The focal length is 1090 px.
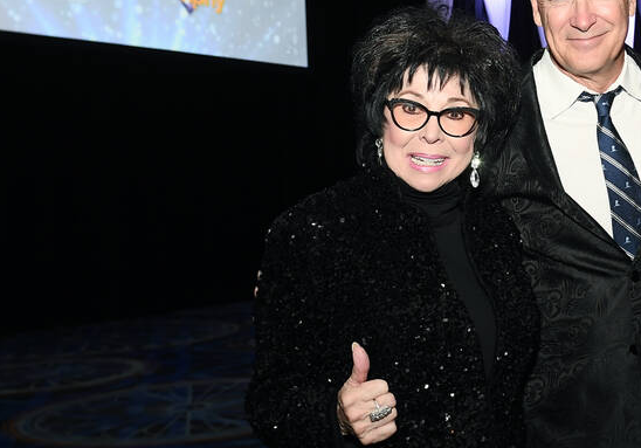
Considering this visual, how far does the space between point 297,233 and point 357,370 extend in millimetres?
246

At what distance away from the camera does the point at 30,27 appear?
19.0 ft

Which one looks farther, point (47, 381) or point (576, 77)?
point (47, 381)

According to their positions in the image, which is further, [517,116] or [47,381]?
[47,381]

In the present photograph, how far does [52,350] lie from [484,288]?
5.67 metres

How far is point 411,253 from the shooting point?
163cm

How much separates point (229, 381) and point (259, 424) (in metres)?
4.22

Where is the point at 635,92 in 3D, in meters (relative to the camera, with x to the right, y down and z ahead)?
(0.57, -0.24, 1.92)

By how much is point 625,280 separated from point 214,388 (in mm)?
4053

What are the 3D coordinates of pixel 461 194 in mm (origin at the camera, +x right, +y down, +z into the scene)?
(223, -46, 1719)

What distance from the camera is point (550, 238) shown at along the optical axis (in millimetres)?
1813

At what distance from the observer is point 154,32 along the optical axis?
21.0 ft

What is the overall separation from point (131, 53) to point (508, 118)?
4.84 m

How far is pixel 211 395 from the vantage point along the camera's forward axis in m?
5.46

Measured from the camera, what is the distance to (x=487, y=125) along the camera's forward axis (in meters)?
1.69

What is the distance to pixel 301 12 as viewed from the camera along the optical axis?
24.1 ft

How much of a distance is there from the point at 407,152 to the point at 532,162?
0.28 meters

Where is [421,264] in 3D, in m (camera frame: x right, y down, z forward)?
(0.15, 0.06, 1.63)

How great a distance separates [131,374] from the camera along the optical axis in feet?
20.0

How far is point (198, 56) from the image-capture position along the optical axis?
6.60 meters

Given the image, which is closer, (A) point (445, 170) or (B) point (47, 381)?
(A) point (445, 170)
